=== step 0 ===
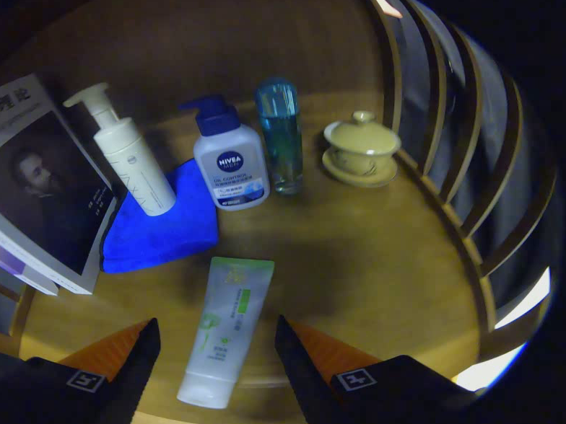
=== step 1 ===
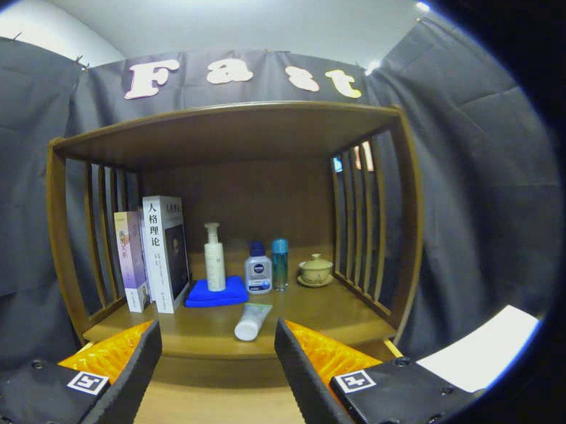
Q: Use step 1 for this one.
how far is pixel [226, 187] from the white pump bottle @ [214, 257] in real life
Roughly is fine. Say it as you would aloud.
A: two hundred twenty-two millimetres
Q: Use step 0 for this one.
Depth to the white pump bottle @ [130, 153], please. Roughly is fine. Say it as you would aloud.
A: one hundred eighty-three millimetres
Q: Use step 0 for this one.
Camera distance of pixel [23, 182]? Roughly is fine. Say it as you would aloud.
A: one hundred eleven millimetres
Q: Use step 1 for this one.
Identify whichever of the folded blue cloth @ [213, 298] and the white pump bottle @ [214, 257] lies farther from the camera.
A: the white pump bottle
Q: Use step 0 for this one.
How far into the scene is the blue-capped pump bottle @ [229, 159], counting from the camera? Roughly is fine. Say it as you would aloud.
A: one hundred ninety-five millimetres
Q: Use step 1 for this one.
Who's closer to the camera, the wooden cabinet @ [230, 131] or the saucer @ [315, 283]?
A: the wooden cabinet
